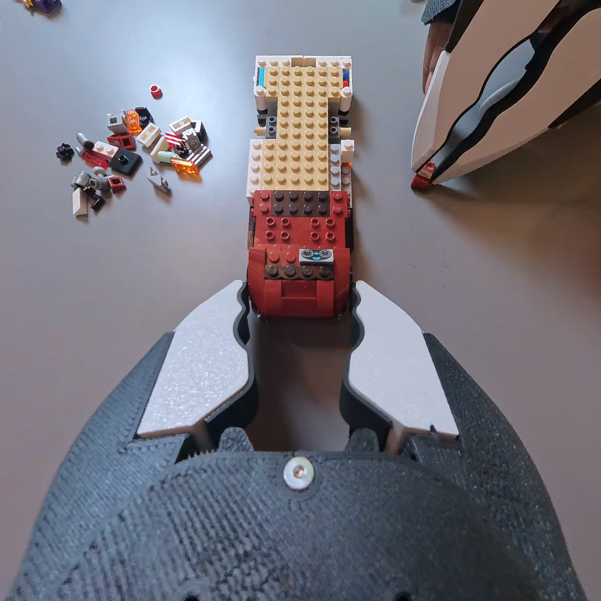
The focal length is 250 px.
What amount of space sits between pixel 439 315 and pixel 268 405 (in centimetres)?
11.4

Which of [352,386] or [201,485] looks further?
[352,386]

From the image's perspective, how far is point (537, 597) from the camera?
0.04 m

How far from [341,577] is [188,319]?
0.08 m

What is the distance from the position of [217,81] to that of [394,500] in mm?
259

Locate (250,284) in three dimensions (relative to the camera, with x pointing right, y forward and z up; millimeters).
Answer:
(-24, 122, 8)

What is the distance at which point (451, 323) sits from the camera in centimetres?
15.1

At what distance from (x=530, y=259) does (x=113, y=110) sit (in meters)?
0.30

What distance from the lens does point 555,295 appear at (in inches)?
6.05

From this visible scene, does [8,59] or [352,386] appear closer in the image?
[352,386]

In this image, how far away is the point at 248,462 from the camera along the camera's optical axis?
51mm

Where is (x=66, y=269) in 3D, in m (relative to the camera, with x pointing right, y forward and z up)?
(-0.147, 0.159, 0.019)

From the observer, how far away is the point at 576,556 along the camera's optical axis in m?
0.12

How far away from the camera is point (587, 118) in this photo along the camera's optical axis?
180mm

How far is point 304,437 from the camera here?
0.453ft

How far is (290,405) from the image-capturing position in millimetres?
141

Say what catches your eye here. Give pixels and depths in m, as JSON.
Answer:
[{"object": "red stud", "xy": [156, 91], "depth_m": 0.184}, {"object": "long brick model", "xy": [302, 156], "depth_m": 0.153}, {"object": "grey-brown table", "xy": [130, 325], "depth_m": 0.151}]
